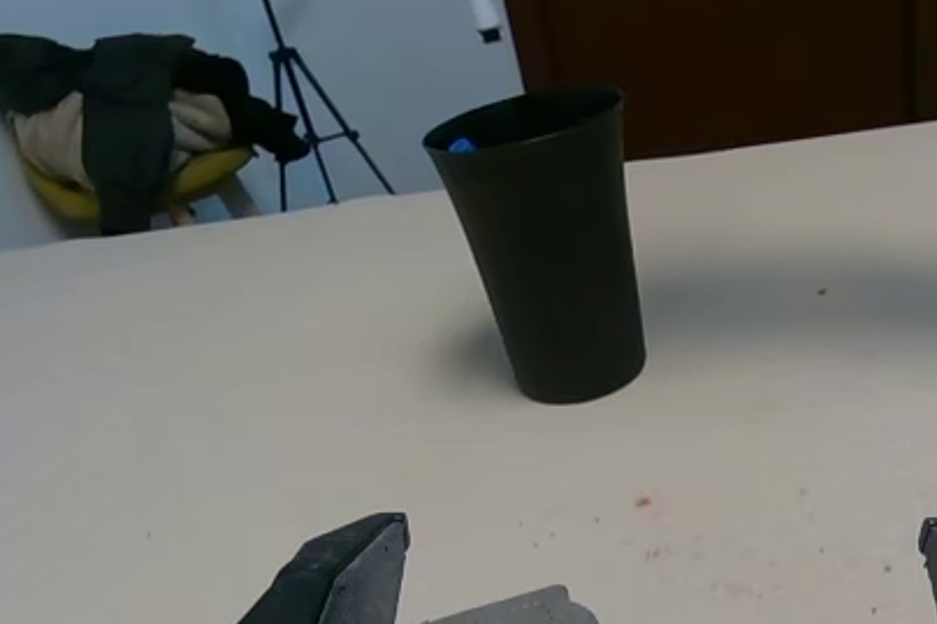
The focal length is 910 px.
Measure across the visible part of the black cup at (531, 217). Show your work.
True span: about 13.0 cm
Endpoints: (521, 96), (548, 401)
Span in pixels = sqrt((548 - 521)^2 + (401 - 96)^2) = 306 px
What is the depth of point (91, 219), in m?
1.637
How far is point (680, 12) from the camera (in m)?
1.847
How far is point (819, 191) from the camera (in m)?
0.532
